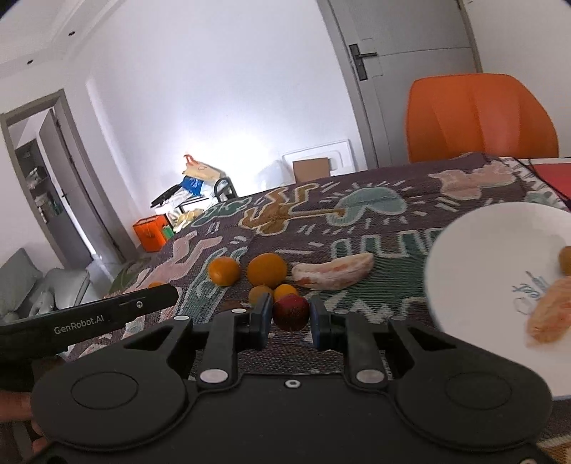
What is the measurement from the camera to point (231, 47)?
1.391 meters

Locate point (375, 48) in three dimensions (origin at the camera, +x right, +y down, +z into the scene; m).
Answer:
(0.478, -1.082, 1.204)

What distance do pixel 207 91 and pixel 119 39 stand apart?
1123 mm

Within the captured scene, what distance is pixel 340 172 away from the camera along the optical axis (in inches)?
65.82

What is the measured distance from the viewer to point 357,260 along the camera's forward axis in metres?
0.253

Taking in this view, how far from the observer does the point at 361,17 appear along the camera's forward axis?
1.112 metres

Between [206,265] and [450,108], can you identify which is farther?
[450,108]

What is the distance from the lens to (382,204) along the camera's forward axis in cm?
35.6

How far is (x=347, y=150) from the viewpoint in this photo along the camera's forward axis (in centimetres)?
159.6

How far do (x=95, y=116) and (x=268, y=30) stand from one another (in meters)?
1.918

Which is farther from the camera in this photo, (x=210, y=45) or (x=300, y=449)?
(x=210, y=45)

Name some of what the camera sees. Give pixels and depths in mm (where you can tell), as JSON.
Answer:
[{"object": "small yellow fruit", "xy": [566, 255]}, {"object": "white plate", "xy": [475, 257], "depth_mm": 196}, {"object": "peeled pomelo segment", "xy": [333, 270], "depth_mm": 251}, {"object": "dark red plum", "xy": [290, 311], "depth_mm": 119}, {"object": "orange chair", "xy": [479, 117], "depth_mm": 547}]

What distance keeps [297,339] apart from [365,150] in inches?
61.64

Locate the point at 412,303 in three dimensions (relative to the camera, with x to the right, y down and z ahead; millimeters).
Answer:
(100, 56, 203)

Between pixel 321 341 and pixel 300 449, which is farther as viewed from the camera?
pixel 321 341

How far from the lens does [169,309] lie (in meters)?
0.304

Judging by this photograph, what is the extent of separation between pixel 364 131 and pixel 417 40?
2.263 feet

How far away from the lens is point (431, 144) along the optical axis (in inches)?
22.77
